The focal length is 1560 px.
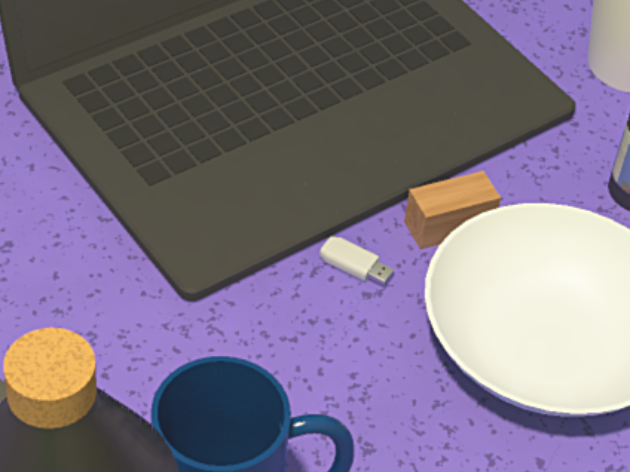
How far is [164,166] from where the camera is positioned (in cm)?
99.5

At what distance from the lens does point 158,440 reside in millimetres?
585

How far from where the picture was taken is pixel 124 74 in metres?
1.048

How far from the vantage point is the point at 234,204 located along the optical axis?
0.979 m

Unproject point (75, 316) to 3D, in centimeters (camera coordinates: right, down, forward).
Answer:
(-14.2, 4.8, 92.7)

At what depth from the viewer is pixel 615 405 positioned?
0.861 metres

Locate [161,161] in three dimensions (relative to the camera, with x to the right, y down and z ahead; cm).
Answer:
(-9.8, -4.8, 99.9)

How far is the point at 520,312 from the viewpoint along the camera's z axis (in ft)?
3.110

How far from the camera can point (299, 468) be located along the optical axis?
868 millimetres

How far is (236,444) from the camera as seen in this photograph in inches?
32.43

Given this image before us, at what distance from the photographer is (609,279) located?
37.60 inches
